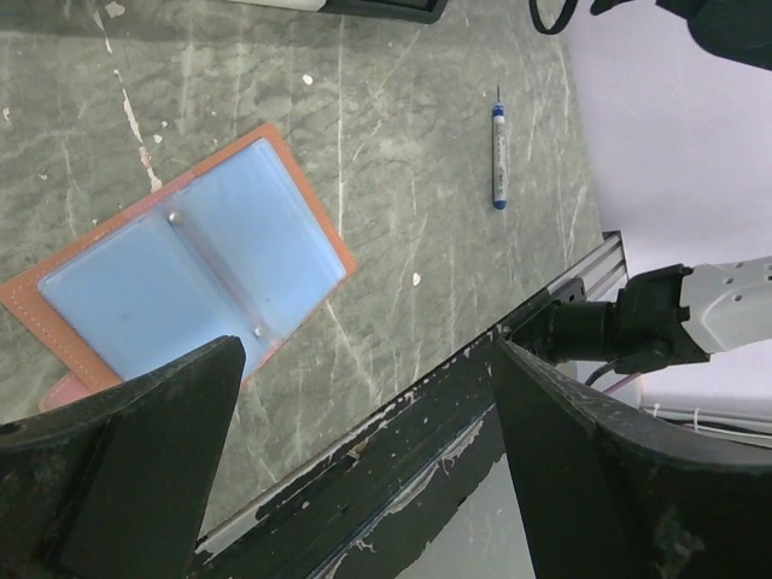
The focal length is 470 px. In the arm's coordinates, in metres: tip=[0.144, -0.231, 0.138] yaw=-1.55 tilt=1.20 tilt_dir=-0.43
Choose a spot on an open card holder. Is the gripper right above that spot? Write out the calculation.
Open card holder: at (193, 273)
Where the gripper would land: (197, 352)
Gap right in the image ≈ -0.009 m
Gap up in the image ≈ 0.039 m
Image right, in the arm's axes = (cos(yaw), sin(yaw)) = (cos(-1.55), sin(-1.55)) = (0.021, -1.000)
Image up, in the arm's axes = (-sin(yaw), cos(yaw)) = (1.000, 0.021)
Move = gap right * image right + gap up * image up = -0.009 * (0.021, -1.000) + 0.039 * (1.000, 0.021) = (0.039, 0.010) m
Goal = tip + move = (0.144, -0.231) + (0.039, 0.010) = (0.183, -0.221) m
Length of the move = sqrt(0.039^2 + 0.010^2) = 0.040 m
Lined up (within 0.02 m)? 0.040 >= 0.02, so no
